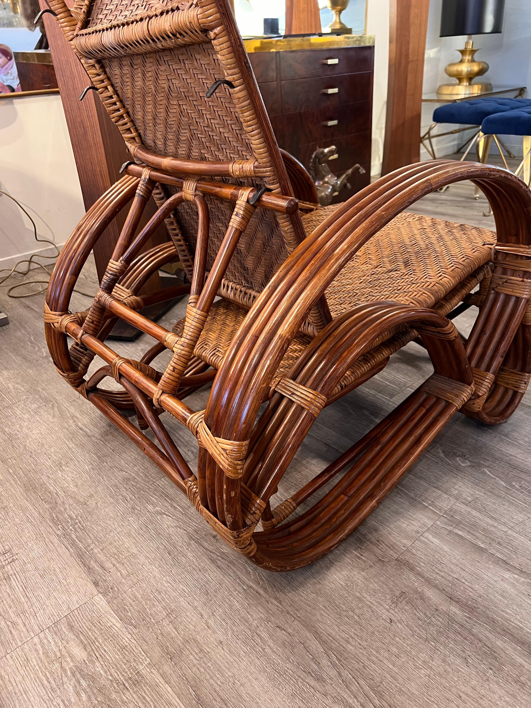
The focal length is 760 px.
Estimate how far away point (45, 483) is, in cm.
233.8
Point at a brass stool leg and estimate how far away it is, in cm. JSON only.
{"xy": [482, 153], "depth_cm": 396.3}
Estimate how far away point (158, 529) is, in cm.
220.4
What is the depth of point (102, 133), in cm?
281.5
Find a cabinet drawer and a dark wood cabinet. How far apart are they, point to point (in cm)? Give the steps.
Cabinet drawer: at (321, 124), depth ≈ 369.4 cm
Dark wood cabinet: at (319, 100), depth ≈ 362.4 cm
Gap across the image ≈ 9.8 cm
Depth gap = 369.4 - 362.4 = 7.0 cm
Straight-line distance = √(gap across the image² + depth gap²) = √(9.8² + 7.0²) = 12.0 cm
